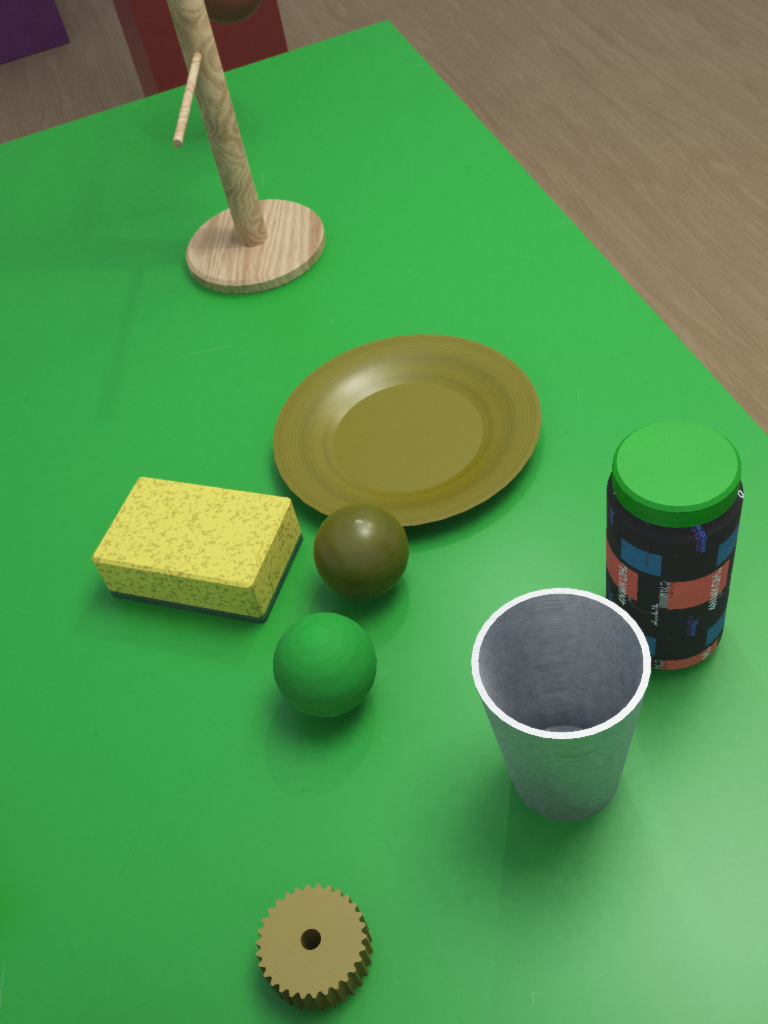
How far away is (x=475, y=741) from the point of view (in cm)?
57.5

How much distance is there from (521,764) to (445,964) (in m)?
0.102

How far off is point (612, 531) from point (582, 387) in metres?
0.233

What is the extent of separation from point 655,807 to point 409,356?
0.366m

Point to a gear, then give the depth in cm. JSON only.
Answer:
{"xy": [323, 963], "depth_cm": 49.1}

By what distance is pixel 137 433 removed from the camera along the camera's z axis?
0.776 m

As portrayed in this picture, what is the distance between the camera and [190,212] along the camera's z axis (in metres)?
0.957

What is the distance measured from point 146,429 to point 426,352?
209 millimetres

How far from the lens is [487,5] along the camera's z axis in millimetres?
2482

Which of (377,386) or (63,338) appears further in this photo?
(63,338)

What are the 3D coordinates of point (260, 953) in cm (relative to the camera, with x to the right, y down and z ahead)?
(-5.7, 20.5, 49.9)

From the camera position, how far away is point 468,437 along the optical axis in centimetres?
71.8

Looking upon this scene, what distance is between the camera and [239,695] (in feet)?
2.024

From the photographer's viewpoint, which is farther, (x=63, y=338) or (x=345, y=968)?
(x=63, y=338)

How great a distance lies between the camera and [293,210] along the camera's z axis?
90.9 cm

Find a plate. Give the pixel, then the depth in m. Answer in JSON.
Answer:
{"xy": [408, 428], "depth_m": 0.732}

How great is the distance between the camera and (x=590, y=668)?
1.737 feet

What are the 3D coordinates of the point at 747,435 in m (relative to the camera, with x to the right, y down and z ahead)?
(0.232, -0.049, 0.687)

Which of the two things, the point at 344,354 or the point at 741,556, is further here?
the point at 344,354
